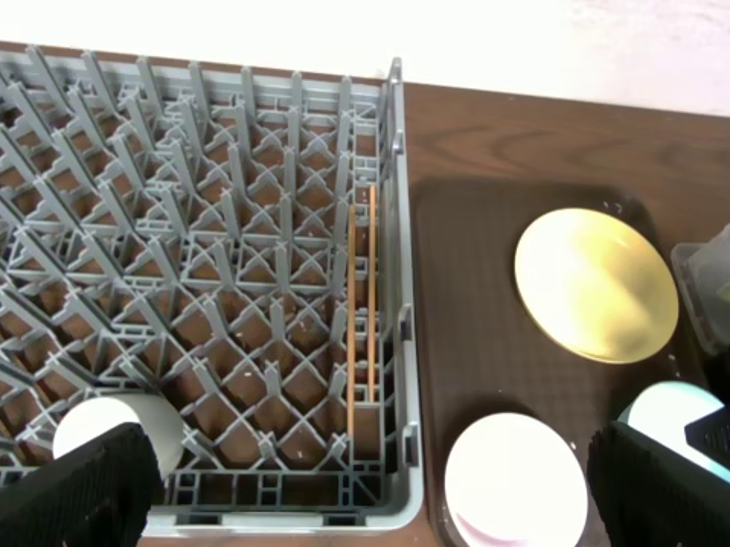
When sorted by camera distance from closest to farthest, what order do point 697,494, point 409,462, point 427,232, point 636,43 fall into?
point 697,494 < point 409,462 < point 427,232 < point 636,43

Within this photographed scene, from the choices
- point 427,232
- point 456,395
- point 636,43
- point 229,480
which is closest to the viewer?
point 229,480

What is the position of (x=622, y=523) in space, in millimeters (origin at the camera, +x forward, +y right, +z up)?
(84, 45, -43)

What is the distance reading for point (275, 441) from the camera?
0.428 m

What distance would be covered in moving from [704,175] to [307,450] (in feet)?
2.022

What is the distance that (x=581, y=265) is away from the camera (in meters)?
0.555

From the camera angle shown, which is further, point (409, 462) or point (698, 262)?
point (698, 262)

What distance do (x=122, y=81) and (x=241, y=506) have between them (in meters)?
0.486

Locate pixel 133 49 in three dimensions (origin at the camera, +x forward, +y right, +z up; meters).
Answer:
(0.616, -0.290, 0.281)

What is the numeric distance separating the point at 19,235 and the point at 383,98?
393 millimetres

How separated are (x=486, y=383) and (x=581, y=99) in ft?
1.445

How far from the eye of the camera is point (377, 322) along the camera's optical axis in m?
0.486

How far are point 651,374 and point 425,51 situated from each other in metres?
0.456

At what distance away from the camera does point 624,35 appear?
596 millimetres

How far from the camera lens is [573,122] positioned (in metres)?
0.665

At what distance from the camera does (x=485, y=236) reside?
0.559 m

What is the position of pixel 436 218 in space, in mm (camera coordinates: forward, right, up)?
(562, 81, 62)

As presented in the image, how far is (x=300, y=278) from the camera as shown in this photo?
0.501m

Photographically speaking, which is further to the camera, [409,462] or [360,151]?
[360,151]

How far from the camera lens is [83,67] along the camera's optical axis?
56.8 cm

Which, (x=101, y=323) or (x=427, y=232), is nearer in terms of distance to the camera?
(x=101, y=323)

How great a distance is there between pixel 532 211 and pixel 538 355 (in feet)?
0.582

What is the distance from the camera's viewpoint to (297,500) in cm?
41.0
